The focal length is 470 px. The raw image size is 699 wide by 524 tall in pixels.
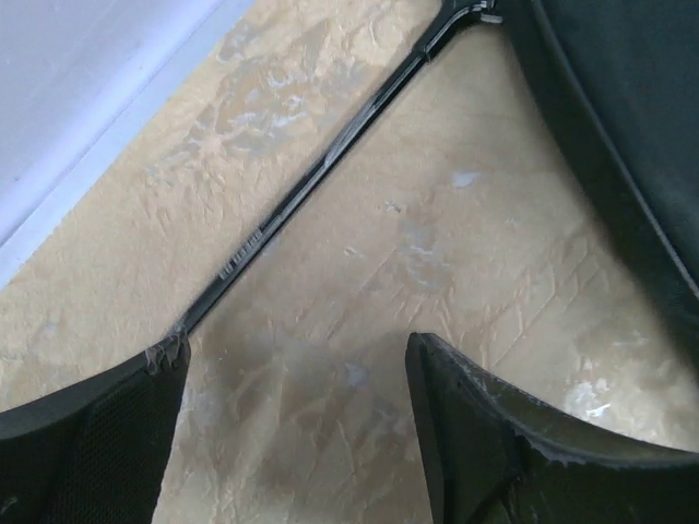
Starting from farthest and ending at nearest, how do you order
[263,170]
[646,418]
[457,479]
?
[263,170] > [646,418] > [457,479]

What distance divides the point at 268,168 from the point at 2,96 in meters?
0.089

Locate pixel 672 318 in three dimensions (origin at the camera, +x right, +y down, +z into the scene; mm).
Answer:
(97, 17, 143)

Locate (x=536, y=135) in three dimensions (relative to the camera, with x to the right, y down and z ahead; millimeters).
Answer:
(63, -43, 161)

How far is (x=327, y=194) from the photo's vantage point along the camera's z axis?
0.166m

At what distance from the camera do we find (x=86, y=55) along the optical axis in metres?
0.164

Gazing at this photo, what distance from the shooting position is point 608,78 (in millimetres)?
147

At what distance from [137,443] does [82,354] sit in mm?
79

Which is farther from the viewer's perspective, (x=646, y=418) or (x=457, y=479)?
(x=646, y=418)

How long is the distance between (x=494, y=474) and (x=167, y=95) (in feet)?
0.557

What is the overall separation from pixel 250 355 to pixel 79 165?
0.103 m

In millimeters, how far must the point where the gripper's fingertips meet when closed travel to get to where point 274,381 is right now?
21

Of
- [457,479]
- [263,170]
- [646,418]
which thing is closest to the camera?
[457,479]

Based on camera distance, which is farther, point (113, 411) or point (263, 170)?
point (263, 170)

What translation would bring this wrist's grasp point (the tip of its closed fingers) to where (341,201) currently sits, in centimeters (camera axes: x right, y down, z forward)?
(1.0, -4.8, 1.7)

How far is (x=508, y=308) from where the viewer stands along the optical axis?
15.2cm

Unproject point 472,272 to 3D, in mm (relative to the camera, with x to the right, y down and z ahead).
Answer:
(40, 3, 156)

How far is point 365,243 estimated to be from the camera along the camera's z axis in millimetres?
161

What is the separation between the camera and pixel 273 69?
17.6 cm

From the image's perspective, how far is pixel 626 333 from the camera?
14.7 cm

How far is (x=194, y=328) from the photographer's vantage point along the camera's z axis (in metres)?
0.163

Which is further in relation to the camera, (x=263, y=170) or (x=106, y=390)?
(x=263, y=170)

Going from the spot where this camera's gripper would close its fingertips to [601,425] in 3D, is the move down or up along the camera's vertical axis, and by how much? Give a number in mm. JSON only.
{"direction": "down", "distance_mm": 23}

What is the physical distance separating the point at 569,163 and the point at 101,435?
0.506ft

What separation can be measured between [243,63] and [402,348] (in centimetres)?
12.1

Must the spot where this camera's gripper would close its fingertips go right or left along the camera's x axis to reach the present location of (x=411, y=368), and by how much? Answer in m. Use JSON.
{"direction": "right", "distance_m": 0.033}

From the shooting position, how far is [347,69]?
0.172 meters
